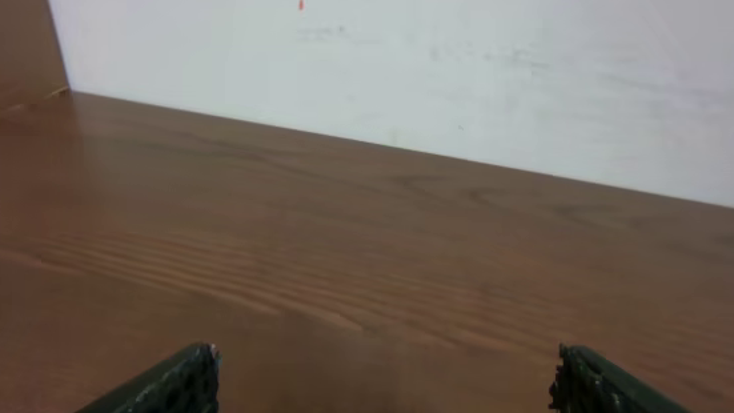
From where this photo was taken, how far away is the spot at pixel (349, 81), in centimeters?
58.3
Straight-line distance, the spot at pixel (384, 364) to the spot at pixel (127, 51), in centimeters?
56.5
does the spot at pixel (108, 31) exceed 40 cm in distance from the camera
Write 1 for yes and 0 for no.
1
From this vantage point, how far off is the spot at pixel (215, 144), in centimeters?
55.7
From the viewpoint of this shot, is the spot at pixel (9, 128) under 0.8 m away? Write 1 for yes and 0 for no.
1
